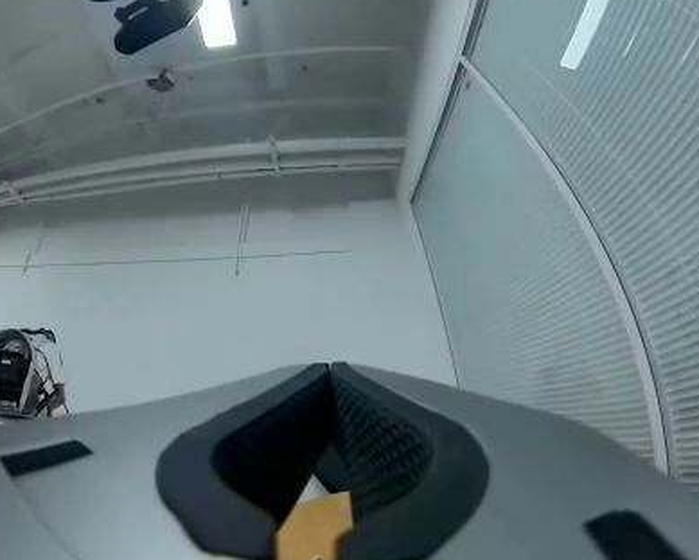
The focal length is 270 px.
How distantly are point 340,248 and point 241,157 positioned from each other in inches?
42.16

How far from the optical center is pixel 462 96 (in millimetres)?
1095

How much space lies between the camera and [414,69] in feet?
4.94

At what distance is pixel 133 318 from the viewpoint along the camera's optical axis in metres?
1.76

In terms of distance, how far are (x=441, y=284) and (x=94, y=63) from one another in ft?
12.07

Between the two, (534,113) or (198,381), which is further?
(198,381)

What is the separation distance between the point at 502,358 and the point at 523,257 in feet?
1.48

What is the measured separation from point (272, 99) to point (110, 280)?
2194 mm

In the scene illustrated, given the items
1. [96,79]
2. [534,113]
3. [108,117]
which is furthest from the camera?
[108,117]

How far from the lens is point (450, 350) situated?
160.8cm

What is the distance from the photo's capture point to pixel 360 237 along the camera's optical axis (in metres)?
2.20

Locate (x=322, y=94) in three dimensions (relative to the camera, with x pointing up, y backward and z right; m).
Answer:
(1.849, -2.312, -0.249)

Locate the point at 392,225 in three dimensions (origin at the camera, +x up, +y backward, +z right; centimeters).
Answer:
(45.9, -227.0, 37.1)

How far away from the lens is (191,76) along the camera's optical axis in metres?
1.95

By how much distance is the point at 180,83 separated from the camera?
1991 mm

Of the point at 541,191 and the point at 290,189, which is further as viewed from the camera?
the point at 290,189

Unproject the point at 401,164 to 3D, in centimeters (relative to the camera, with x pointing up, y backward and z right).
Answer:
(93.9, -208.6, 44.2)

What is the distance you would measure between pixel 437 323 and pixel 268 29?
8.830ft

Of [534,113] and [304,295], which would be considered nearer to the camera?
[534,113]

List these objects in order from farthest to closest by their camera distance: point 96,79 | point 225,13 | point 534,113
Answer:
1. point 96,79
2. point 225,13
3. point 534,113

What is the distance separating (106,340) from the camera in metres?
1.67

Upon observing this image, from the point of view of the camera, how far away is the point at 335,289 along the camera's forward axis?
199.4 cm

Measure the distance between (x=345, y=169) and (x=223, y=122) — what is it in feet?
4.77
